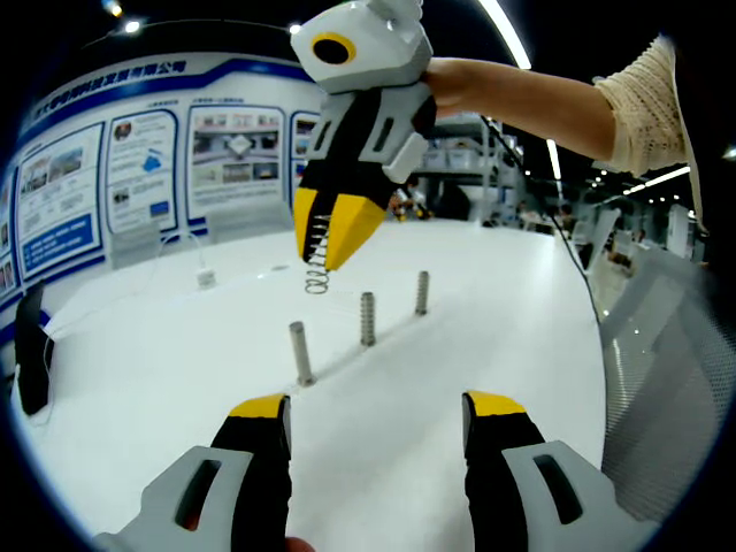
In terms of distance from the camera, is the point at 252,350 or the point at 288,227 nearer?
the point at 252,350

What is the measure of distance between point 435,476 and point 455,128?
2.733m

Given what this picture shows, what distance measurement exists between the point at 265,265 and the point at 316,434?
480 mm

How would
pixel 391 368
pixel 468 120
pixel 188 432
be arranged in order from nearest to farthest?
pixel 188 432 → pixel 391 368 → pixel 468 120

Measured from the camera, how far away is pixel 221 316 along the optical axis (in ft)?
0.973

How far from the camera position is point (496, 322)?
292 millimetres

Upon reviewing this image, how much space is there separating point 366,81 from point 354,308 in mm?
275

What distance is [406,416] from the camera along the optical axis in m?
0.162

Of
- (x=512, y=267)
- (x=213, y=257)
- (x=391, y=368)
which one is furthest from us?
(x=213, y=257)

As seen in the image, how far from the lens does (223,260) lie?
0.596m

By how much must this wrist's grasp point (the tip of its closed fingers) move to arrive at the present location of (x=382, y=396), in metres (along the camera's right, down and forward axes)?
(0.005, 0.034, 0.067)

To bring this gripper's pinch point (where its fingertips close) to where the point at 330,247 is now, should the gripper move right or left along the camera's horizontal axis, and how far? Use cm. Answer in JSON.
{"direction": "left", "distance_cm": 2.7}

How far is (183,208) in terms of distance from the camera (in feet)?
4.779

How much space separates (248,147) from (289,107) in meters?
0.579

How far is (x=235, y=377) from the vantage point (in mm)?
190

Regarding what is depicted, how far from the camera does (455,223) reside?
144.8 cm

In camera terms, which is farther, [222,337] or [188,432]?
[222,337]

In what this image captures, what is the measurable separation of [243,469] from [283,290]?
36.7 centimetres

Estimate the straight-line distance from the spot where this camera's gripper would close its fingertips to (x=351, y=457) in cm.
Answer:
5.8

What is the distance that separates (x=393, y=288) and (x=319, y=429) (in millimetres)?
289

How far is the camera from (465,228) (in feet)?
4.118

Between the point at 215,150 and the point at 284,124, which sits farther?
the point at 284,124

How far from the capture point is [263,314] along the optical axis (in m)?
0.312

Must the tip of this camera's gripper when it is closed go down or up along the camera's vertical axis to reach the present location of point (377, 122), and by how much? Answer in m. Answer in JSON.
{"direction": "up", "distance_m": 0.155}

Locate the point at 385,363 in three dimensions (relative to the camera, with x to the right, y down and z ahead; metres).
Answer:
(0.013, 0.078, 0.223)

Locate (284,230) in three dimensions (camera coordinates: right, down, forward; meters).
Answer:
(-0.431, -0.254, 1.132)

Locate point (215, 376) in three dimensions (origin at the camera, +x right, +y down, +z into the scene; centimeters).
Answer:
(-15.0, 9.1, 18.6)
